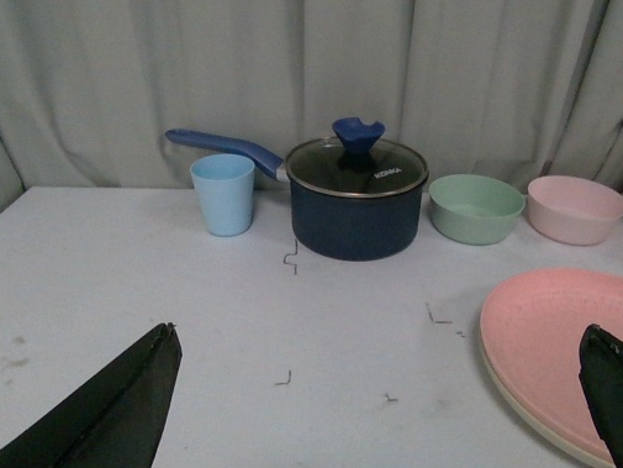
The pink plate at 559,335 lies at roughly 45.0 cm from the camera.
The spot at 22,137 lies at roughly 65.9 cm from the camera.
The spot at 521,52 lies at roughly 58.7 cm from the camera.
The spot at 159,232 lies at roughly 63.0 cm from the camera.
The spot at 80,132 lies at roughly 65.6 cm from the camera.
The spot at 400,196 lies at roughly 52.6 cm from the camera.
